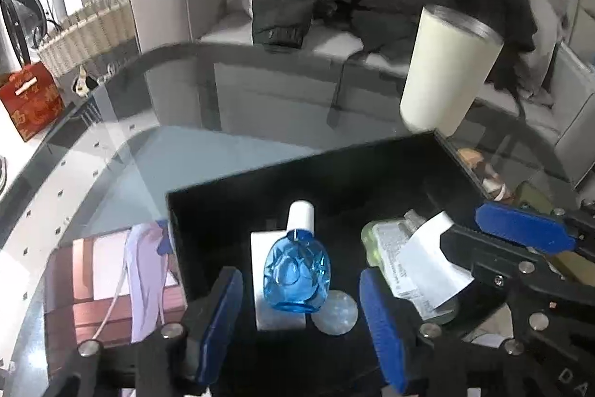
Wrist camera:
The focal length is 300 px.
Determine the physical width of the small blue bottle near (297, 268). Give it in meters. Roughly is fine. Somewhere near 0.03 m.
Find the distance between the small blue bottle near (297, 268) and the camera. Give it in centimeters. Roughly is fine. I'd say 13 cm.
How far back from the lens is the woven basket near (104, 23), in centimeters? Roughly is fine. About 64 cm.
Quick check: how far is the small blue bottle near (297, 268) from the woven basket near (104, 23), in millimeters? Straight line: 972 mm.
